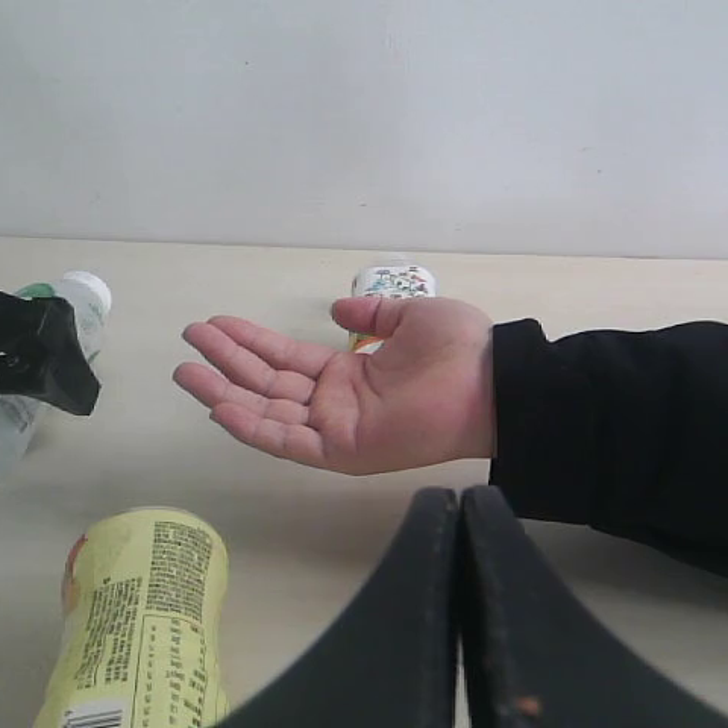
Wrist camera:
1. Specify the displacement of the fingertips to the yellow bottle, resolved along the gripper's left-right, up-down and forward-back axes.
left: 11 cm, down: 11 cm and forward: 12 cm
